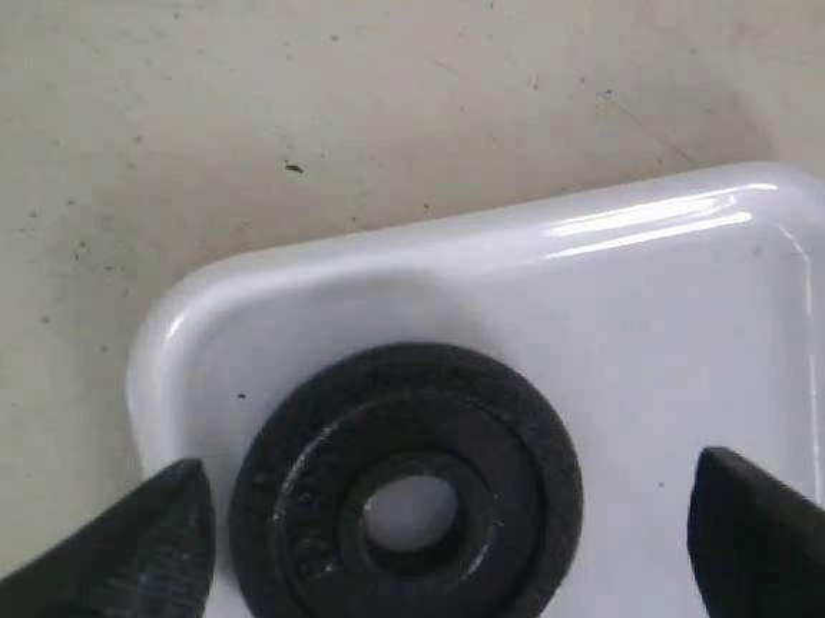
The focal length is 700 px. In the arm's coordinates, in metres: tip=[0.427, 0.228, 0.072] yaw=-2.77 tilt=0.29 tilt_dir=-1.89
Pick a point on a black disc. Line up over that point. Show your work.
Black disc: pixel (364, 611)
Where the gripper would land: (406, 409)
Error right in the picture ≈ -0.010 m
Error up in the picture ≈ -0.052 m
Picture right, in the arm's axes = (cos(yaw), sin(yaw)) = (cos(-2.77), sin(-2.77)) = (-0.932, -0.363)
Picture up, in the arm's axes = (-sin(yaw), cos(yaw)) = (0.363, -0.932)
Move = error right · picture right + error up · picture up = -0.010 · (-0.932, -0.363) + (-0.052) · (0.363, -0.932) = (-0.010, 0.052) m
Target = tip + move = (0.427, 0.228) + (-0.010, 0.052) = (0.417, 0.280) m
Distance to move = √((-0.010)² + 0.052²) = 0.053 m
Lined up before moving (within 0.02 m)? 0.053 ≥ 0.02, so no
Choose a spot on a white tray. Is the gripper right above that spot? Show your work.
White tray: pixel (679, 311)
Where the gripper would land: (406, 409)
Error right in the picture ≈ 0.080 m
Error up in the picture ≈ 0.023 m
Picture right, in the arm's axes = (cos(yaw), sin(yaw)) = (cos(-2.77), sin(-2.77)) = (-0.932, -0.363)
Picture up, in the arm's axes = (-sin(yaw), cos(yaw)) = (0.363, -0.932)
Move = error right · picture right + error up · picture up = 0.080 · (-0.932, -0.363) + 0.023 · (0.363, -0.932) = (-0.066, -0.050) m
Target = tip + move = (0.427, 0.228) + (-0.066, -0.050) = (0.361, 0.178) m
Distance to move = √((-0.066)² + (-0.050)²) = 0.083 m
Lined up (within 0.02 m)? 0.083 ≥ 0.02, so no
